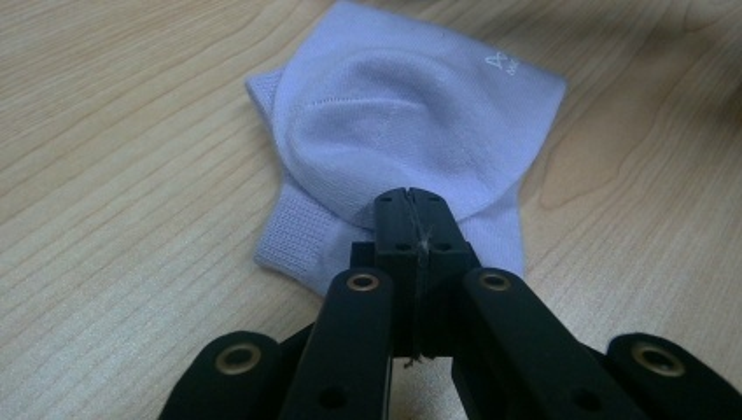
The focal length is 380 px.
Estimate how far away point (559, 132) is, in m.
0.14
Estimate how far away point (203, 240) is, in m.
0.11
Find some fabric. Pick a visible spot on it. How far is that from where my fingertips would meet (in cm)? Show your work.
Where the fingertips would meet: at (403, 235), depth ≈ 11.4 cm
Fabric: at (399, 105), depth ≈ 11.0 cm
Forward = object depth − fingertip depth = 11.0 − 11.4 = -0.4 cm
Right of the fingertips ≈ -0.1 cm
Down from the fingertips ≈ -3.8 cm
Distance = √(forward² + right² + down²) = √((-0.4)² + (-0.1)² + (-3.8)²) = 3.8 cm
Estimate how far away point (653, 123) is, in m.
0.14
